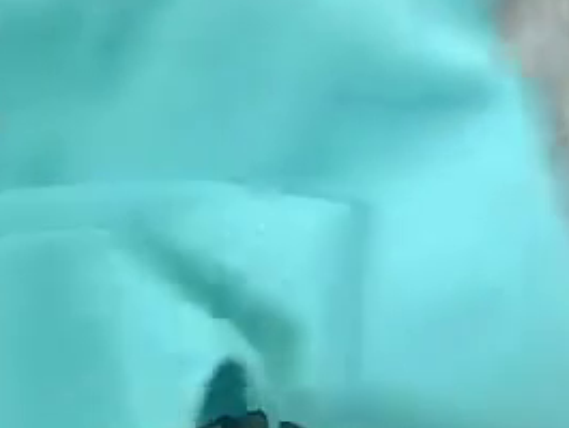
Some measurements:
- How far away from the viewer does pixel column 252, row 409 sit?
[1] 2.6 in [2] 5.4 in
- 2
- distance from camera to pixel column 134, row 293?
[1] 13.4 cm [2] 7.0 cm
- 1
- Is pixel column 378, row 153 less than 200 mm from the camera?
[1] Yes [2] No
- 1
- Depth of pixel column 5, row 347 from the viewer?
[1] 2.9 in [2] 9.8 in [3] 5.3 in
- 3
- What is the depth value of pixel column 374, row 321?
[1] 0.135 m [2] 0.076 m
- 1
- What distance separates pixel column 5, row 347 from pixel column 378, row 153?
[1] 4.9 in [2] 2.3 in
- 2
